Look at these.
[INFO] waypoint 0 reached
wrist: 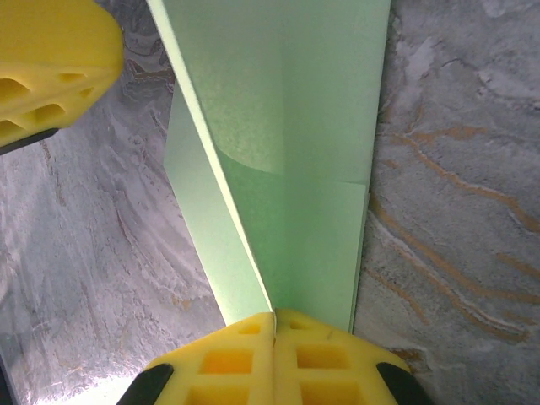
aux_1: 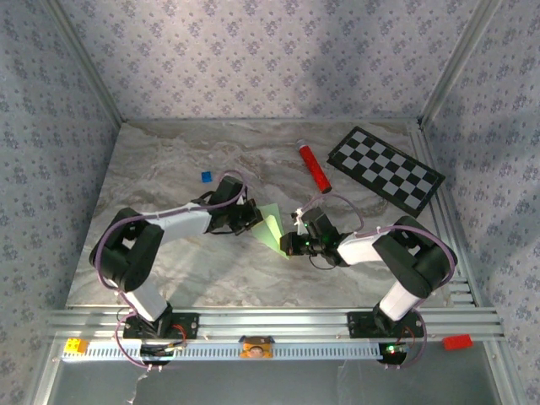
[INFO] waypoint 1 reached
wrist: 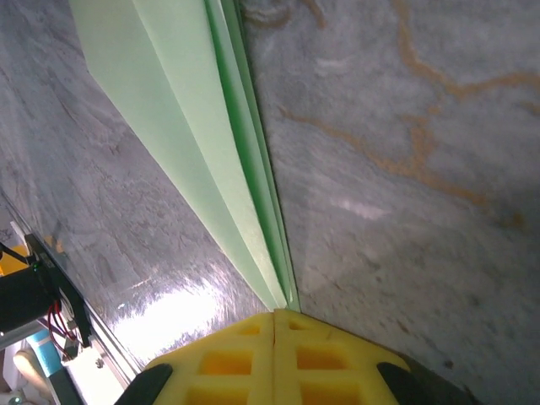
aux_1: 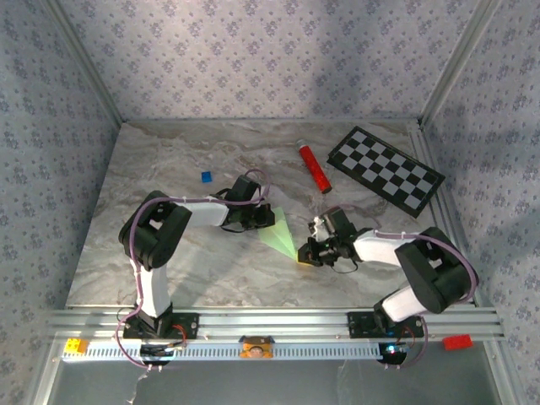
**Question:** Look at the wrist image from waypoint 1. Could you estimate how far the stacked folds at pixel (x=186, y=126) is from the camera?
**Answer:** 10.2cm

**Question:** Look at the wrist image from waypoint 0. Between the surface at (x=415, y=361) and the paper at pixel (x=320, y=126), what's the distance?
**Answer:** 6.0cm

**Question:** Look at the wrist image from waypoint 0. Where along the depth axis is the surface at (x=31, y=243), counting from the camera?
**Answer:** 26.6cm

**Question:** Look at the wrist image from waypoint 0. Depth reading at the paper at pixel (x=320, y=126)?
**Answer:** 8.5cm

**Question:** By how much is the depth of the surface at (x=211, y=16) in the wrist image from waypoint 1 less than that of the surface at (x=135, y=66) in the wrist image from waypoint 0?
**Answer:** 9.4cm

